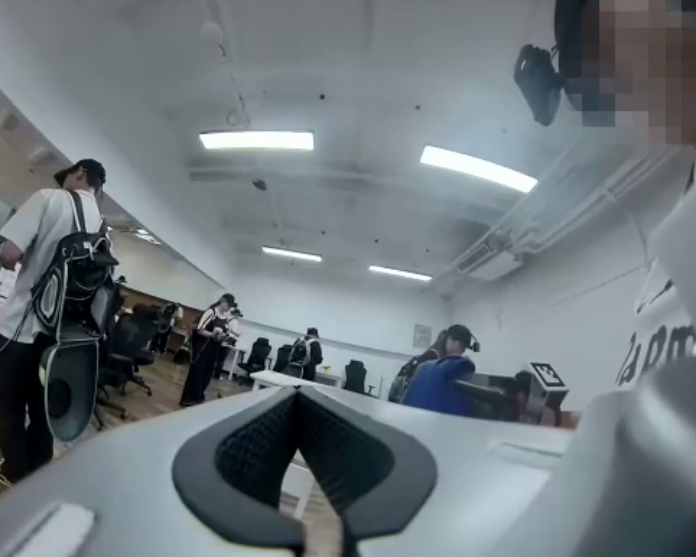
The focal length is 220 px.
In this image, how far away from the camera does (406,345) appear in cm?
535.1

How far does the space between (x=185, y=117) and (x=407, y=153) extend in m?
3.140

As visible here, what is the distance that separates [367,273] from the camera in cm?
567.6

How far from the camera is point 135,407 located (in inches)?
53.34

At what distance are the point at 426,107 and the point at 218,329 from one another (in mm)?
3655

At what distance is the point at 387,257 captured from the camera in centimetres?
495.5

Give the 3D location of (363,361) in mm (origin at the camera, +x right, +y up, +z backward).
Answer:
(410, -1995, -5149)

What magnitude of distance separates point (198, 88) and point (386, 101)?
2322 mm

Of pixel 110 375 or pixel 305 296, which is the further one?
pixel 305 296

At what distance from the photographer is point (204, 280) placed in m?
5.032

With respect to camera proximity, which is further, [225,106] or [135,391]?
[225,106]

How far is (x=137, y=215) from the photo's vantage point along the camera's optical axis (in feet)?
6.811

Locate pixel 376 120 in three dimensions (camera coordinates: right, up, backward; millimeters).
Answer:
(423, 1912, -2370)

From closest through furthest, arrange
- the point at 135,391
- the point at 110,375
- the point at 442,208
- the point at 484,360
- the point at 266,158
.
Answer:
the point at 110,375, the point at 135,391, the point at 266,158, the point at 442,208, the point at 484,360

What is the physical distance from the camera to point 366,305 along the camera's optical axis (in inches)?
221.14

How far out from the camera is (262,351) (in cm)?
481.3

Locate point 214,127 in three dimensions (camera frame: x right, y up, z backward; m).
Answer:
(-1.767, 2.184, -2.315)

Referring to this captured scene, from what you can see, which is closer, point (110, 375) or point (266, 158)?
point (110, 375)

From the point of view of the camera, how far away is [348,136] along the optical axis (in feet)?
8.458

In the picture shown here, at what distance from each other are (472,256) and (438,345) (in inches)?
102.56

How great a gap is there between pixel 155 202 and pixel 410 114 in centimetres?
372.7

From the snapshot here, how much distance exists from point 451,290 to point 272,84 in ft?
18.863

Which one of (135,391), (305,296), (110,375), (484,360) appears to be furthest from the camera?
(305,296)
